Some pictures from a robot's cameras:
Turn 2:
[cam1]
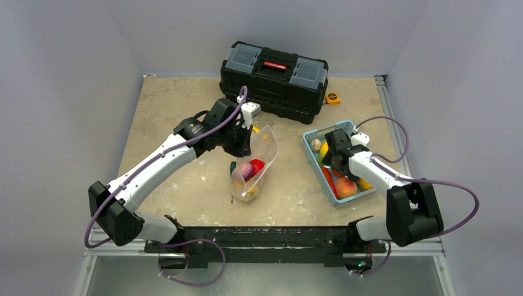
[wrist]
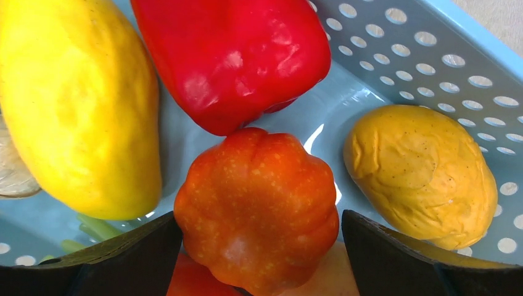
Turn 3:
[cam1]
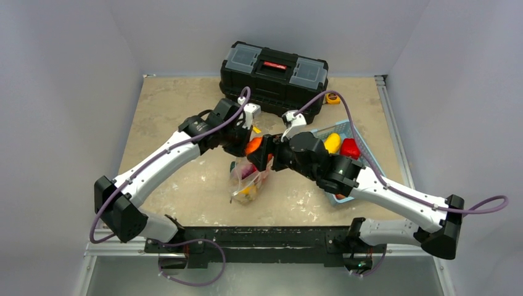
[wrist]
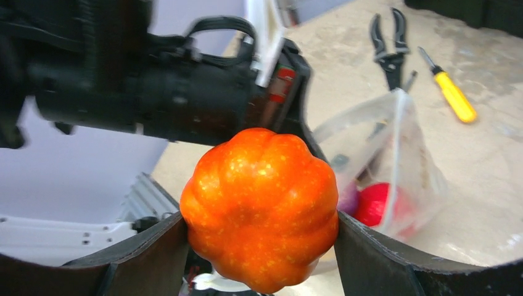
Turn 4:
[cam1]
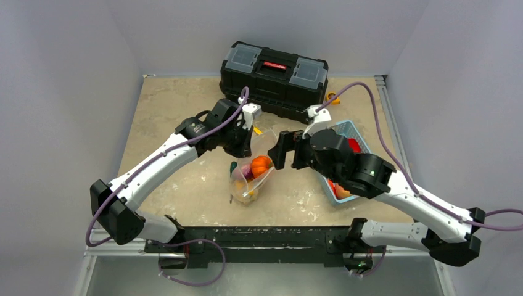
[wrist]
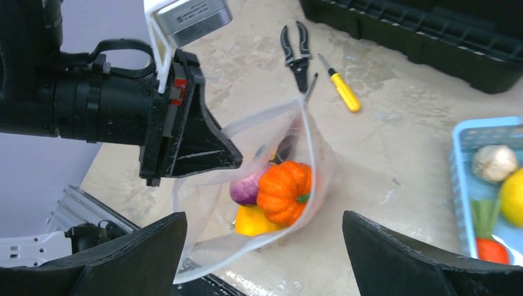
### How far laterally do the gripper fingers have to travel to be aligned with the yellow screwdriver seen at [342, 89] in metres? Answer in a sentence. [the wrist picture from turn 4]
The lateral move that lines the hand up with the yellow screwdriver seen at [342, 89] is 0.14 m right.

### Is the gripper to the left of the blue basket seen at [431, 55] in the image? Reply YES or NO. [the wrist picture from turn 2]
YES.

